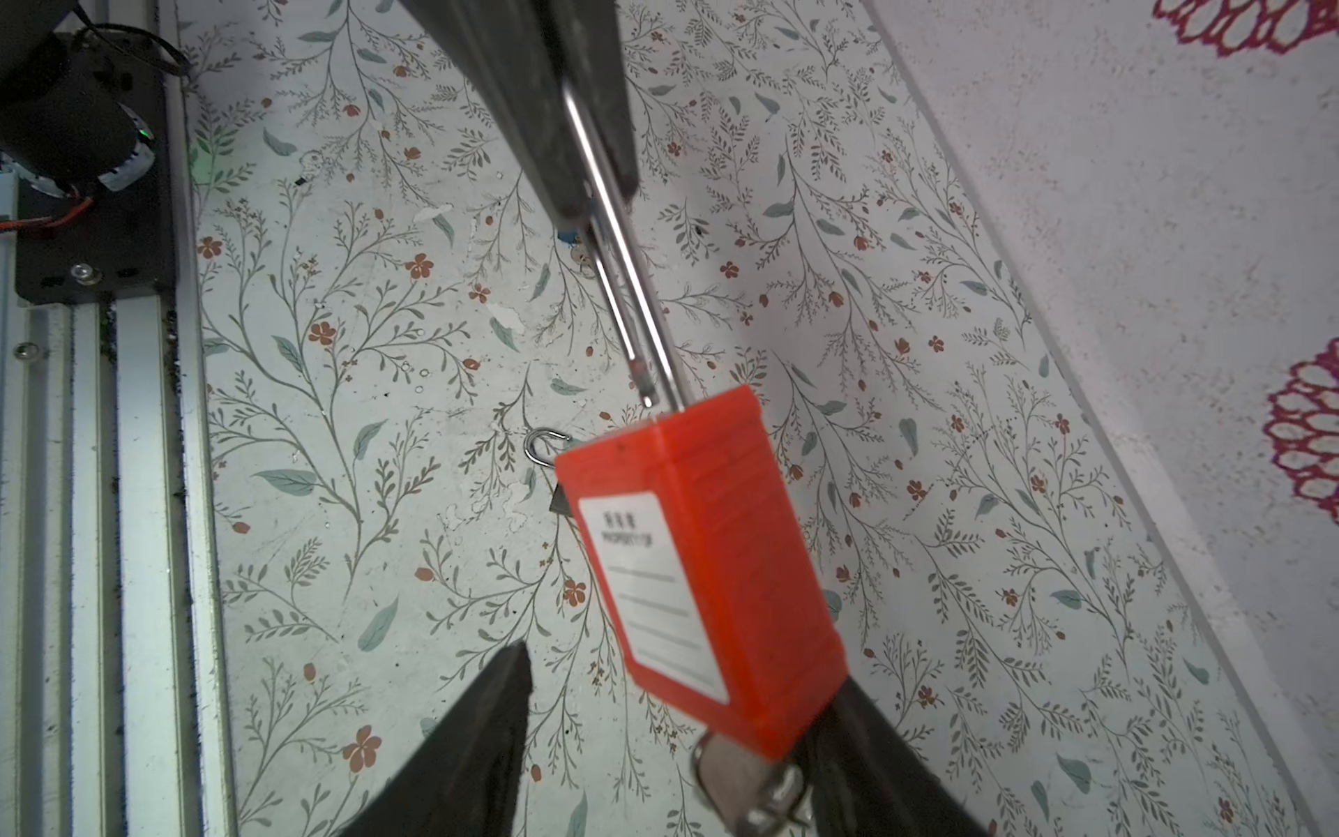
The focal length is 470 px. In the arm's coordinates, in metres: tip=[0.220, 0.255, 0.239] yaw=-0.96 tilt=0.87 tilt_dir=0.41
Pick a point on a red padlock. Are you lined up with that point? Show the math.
Red padlock: at (676, 489)
Going straight down, the gripper lands at: (659, 672)
Error right in the image ≈ -0.009 m (as if seen from straight overhead; perspective puts the point's pixel right of the landing spot)
Error up in the image ≈ 0.024 m
Image right, in the arm's axes = (cos(yaw), sin(yaw)) = (cos(-0.96), sin(-0.96)) = (0.574, -0.819)
Image up, in the arm's axes = (-sin(yaw), cos(yaw)) = (0.819, 0.574)
Move = error right × image right + error up × image up = -0.009 × (0.574, -0.819) + 0.024 × (0.819, 0.574) = (0.014, 0.021) m
New position = tip + move = (0.220, 0.255) + (0.014, 0.021) = (0.234, 0.276) m
Length of the move = √(0.014² + 0.021²) = 0.025 m
Lined up (within 0.02 m)? 0.025 ≥ 0.02, so no
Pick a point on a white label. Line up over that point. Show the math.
White label: at (625, 518)
Going straight down, the gripper lands at: (659, 672)
Error right in the image ≈ -0.013 m
Error up in the image ≈ 0.023 m
Image right, in the arm's axes = (cos(yaw), sin(yaw)) = (cos(-0.96), sin(-0.96)) = (0.574, -0.819)
Image up, in the arm's axes = (-sin(yaw), cos(yaw)) = (0.819, 0.574)
Move = error right × image right + error up × image up = -0.013 × (0.574, -0.819) + 0.023 × (0.819, 0.574) = (0.011, 0.024) m
New position = tip + move = (0.220, 0.255) + (0.011, 0.024) = (0.231, 0.279) m
Length of the move = √(0.011² + 0.024²) = 0.026 m
Lined up before moving (within 0.02 m)? 0.026 ≥ 0.02, so no
